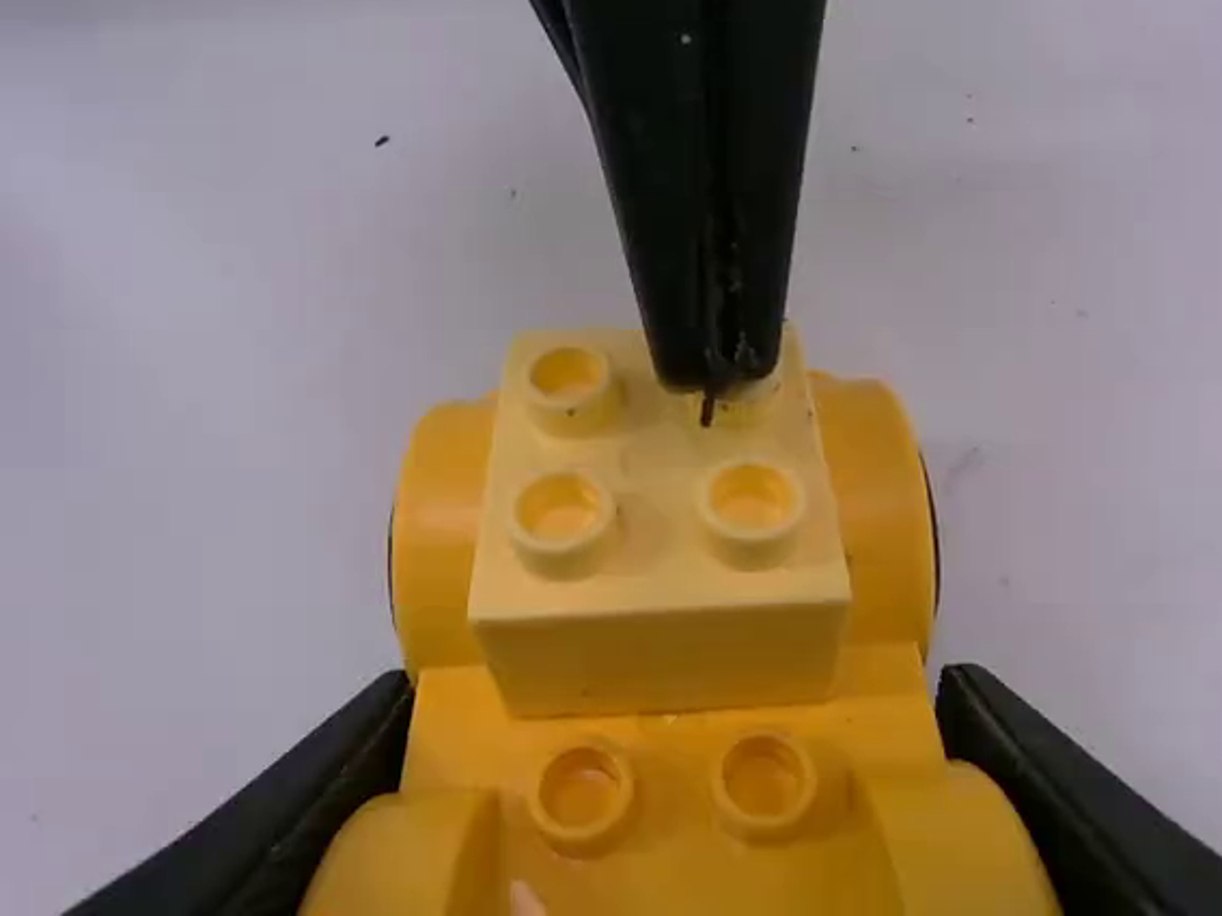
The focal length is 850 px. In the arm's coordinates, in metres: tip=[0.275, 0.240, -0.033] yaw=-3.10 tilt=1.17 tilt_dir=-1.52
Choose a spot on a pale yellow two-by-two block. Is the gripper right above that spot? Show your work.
Pale yellow two-by-two block: at (658, 634)
Going straight down, the gripper lands at: (694, 718)
Gap right in the image ≈ -0.003 m
Gap up in the image ≈ -0.002 m
Image right, in the arm's axes = (cos(yaw), sin(yaw)) = (cos(-3.10), sin(-3.10)) = (-0.999, -0.042)
Image up, in the arm's axes = (-sin(yaw), cos(yaw)) = (0.042, -0.999)
Move = gap right · image right + gap up · image up = -0.003 · (-0.999, -0.042) + (-0.002) · (0.042, -0.999) = (0.003, 0.002) m
Goal = tip + move = (0.275, 0.240) + (0.003, 0.002) = (0.278, 0.242) m
Length of the move = √(0.003² + 0.002²) = 0.004 m
Lined up (within 0.02 m)? 0.004 < 0.02, so yes
